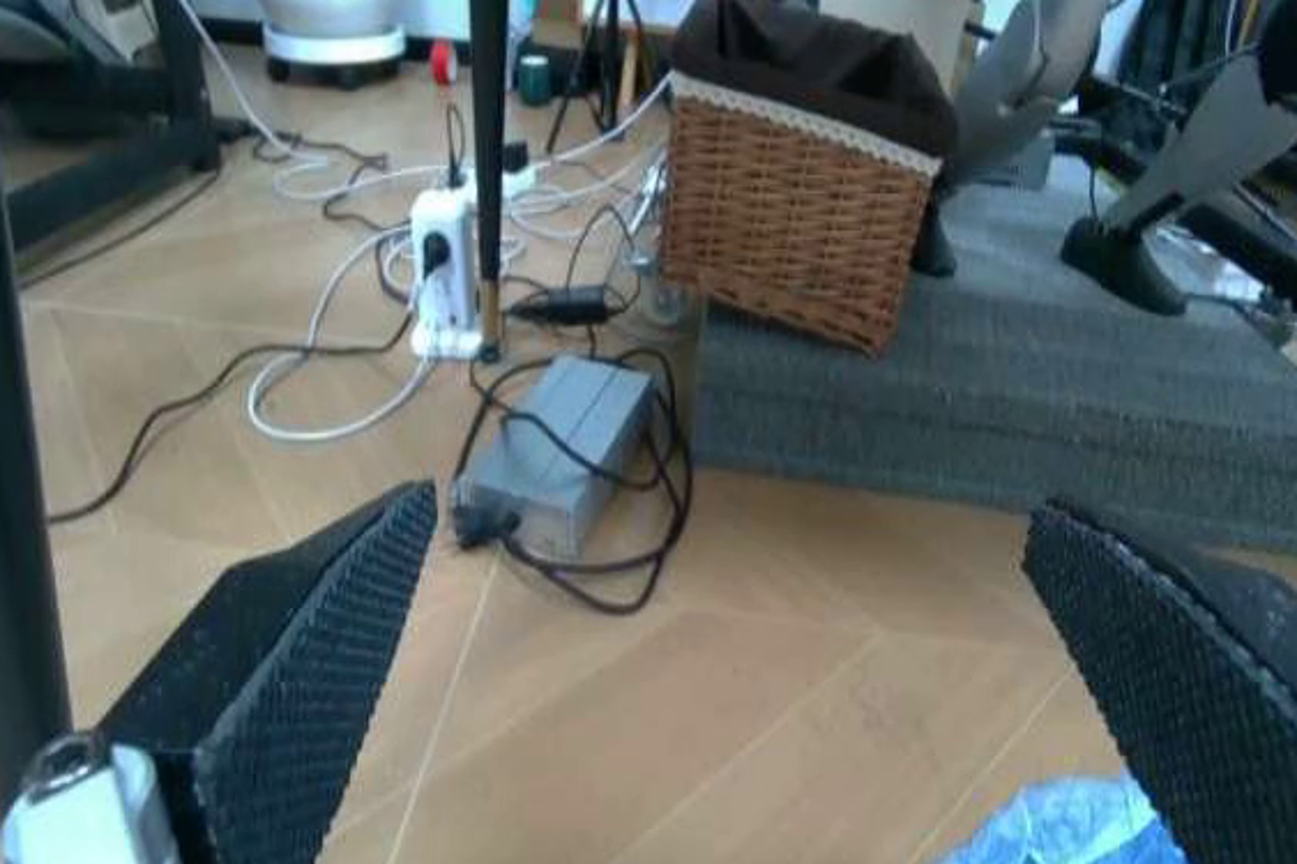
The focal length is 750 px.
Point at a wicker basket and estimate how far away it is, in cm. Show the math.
Location: (793, 220)
Edges: (670, 177), (908, 256)
Apparent span = sqrt((908 - 670)^2 + (256 - 177)^2) = 251 px
True span: about 27.3 cm
Distance = focal length * true span / apparent span = 750 * 27.3 / 251 = 81.6 cm
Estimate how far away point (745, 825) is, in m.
0.567
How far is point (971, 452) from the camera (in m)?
0.848
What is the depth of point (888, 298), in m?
0.844
